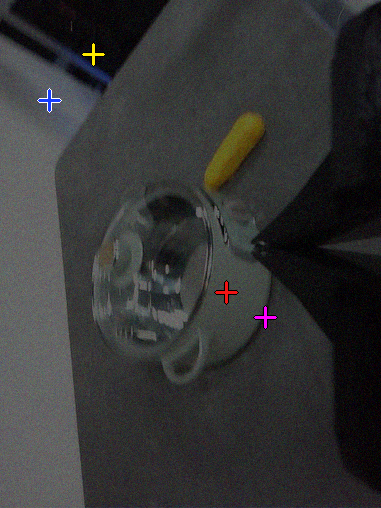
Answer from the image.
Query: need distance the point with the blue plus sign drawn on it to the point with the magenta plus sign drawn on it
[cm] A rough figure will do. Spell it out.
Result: one hundred twenty-eight centimetres
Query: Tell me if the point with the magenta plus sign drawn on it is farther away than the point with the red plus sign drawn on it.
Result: yes
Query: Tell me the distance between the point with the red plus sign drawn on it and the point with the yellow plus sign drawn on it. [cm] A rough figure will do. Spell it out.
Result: one hundred thirty-nine centimetres
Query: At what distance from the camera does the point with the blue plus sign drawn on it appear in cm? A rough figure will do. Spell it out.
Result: one hundred thirty-eight centimetres
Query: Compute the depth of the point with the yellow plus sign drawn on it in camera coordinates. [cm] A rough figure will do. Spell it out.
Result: one hundred forty-four centimetres
